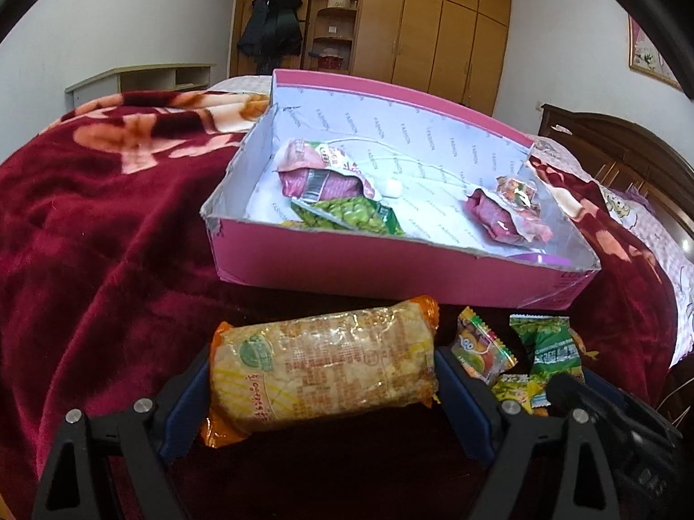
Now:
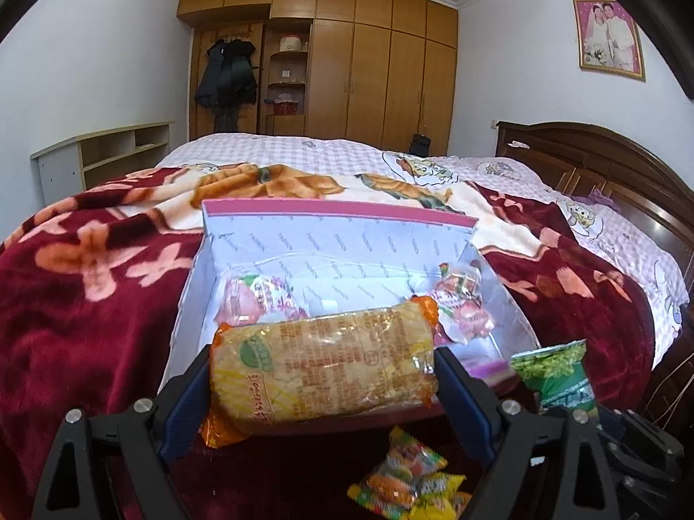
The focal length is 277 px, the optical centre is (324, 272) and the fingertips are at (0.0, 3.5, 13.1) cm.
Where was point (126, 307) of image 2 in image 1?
[169, 172]
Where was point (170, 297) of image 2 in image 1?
[220, 163]
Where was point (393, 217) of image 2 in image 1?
[458, 117]
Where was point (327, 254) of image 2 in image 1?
[391, 144]
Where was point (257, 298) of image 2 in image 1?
[322, 158]
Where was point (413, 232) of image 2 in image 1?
[475, 139]
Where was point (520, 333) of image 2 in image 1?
[575, 248]
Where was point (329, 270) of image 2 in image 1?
[390, 163]
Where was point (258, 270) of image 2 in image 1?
[322, 142]
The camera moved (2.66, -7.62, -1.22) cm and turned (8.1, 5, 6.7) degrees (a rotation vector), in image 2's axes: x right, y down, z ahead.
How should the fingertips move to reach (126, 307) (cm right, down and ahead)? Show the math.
Same point in image 1: (169, 172)
Lens distortion: too large to triangulate
Estimated depth ≈ 21.3 cm
Right of the camera ≈ -18.9 cm
Down from the camera ≈ 3.3 cm
Offset = (right, down, depth) − fingertips = (-18.9, 3.3, 21.3) − (0.0, 3.5, 13.1) = (-18.9, -0.2, 8.2) cm
Would the fingertips close on that exact spot? no
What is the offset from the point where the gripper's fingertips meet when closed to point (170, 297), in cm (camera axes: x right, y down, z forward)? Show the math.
Same point in image 1: (220, 163)
Lens distortion: too large to triangulate
Estimated depth ≈ 22.7 cm
Right of the camera ≈ -14.3 cm
Down from the camera ≈ 2.4 cm
Offset = (right, down, depth) − fingertips = (-14.3, 2.4, 22.7) − (0.0, 3.5, 13.1) = (-14.3, -1.1, 9.6) cm
Would the fingertips close on that exact spot? no
